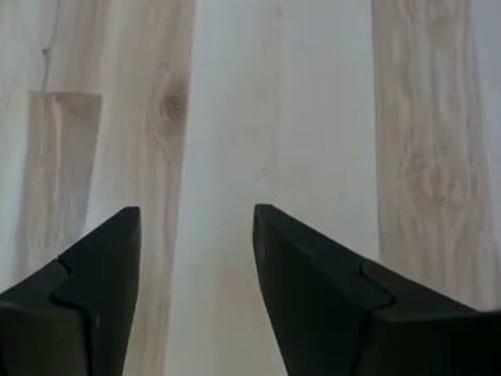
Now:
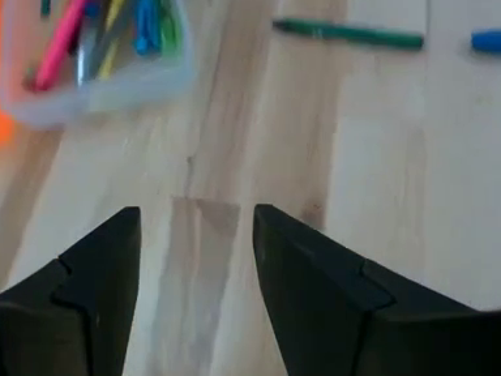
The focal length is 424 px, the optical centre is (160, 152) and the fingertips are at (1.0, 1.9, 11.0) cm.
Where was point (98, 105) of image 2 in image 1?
out of view
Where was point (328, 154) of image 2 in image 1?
[189, 35]
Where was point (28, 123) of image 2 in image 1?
out of view
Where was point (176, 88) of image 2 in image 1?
out of view
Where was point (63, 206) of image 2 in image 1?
out of view
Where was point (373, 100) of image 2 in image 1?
out of view
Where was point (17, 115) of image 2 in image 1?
out of view
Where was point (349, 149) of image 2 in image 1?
[210, 28]
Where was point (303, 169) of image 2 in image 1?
[165, 52]
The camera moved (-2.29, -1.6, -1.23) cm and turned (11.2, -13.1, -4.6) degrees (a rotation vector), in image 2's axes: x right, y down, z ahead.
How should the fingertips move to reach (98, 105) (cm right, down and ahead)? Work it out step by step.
Match in image 1: out of view, so can't triangulate
Estimated depth: about 27.2 cm
Right of the camera = (x - centre x) * depth / focal length = (98 - 160) * 27.2 / 424 = -4.0 cm
Down from the camera = (y - centre y) * depth / focal length = (105 - 152) * 27.2 / 424 = -3.0 cm
Offset = (right, down, depth) - fingertips = (-4.0, -3.0, 27.2) - (1.0, 1.9, 11.0) = (-5.0, -4.9, 16.2) cm
If I closed now, would that point be between the fingertips? no
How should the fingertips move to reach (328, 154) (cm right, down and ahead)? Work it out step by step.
Match in image 1: (189, 35)
Lens distortion: small
With the camera's turn undone = (189, 35) rotated by (-11.2, 13.1, 4.6) degrees = (293, 124)
Disparity in x = 293 - 328 = -35 px
Pixels from centre = 293 - 160 = 133 px
Depth = (focal length * move right - pixels from centre * move ahead) / disparity = (424 * (-2.29) - 133 * (-1.23)) / (-35) = (-970.96 - (-163.59)) / (-35) = -807.37 / (-35) = 23.1 cm
Right of the camera = (x - centre x) * depth / focal length = (328 - 160) * 23.1 / 424 = 9.2 cm
Down from the camera = (y - centre y) * depth / focal length = (154 - 152) * 23.1 / 424 = 0.1 cm
Offset = (right, down, depth) - fingertips = (9.2, 0.1, 23.1) - (1.0, 1.9, 11.0) = (8.2, -1.8, 12.1) cm
If I closed now, would that point be between the fingertips? no
